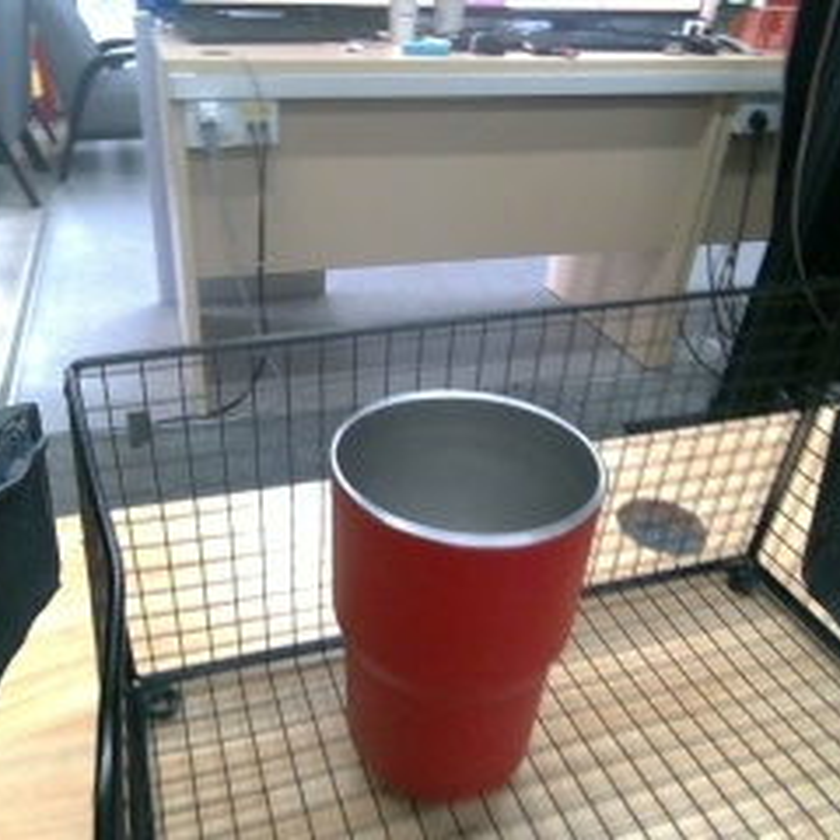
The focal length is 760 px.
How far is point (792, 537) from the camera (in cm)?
41.6
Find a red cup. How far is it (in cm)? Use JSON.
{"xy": [470, 481], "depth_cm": 28.1}
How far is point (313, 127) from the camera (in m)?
1.46
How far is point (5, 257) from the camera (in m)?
2.45
